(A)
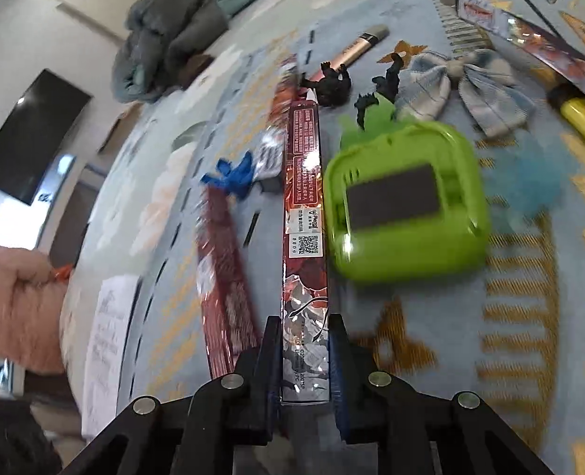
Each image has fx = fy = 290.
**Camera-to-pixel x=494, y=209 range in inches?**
4 inches

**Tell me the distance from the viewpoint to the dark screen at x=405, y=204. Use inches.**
4 inches

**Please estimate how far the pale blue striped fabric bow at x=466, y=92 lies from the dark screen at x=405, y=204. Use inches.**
3 inches

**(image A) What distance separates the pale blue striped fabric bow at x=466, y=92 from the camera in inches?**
5 inches

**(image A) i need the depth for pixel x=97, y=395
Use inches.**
11 inches

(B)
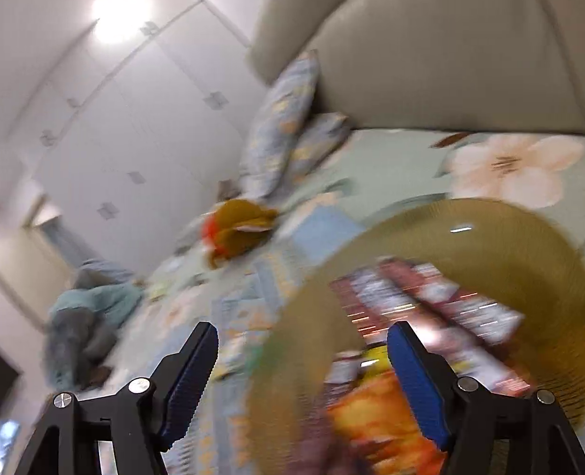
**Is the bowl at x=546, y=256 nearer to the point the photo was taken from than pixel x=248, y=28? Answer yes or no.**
yes

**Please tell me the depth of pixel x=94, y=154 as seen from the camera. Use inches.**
76 inches

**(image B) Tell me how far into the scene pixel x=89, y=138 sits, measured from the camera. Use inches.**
74 inches

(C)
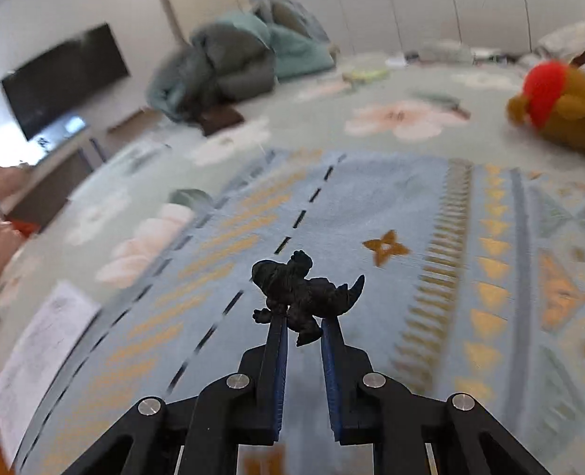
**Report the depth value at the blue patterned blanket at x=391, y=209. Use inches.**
11 inches

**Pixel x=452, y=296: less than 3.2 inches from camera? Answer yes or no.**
no

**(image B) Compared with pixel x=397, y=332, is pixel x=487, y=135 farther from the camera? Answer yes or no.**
yes

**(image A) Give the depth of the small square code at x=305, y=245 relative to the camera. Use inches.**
5 inches

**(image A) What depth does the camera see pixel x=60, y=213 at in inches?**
47 inches

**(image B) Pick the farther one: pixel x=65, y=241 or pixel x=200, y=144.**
pixel x=65, y=241

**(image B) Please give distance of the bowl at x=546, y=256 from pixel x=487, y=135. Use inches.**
12 inches

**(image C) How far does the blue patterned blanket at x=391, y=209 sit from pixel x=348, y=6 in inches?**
80 inches

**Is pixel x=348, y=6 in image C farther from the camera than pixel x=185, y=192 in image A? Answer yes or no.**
yes

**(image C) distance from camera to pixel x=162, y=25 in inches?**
73 inches

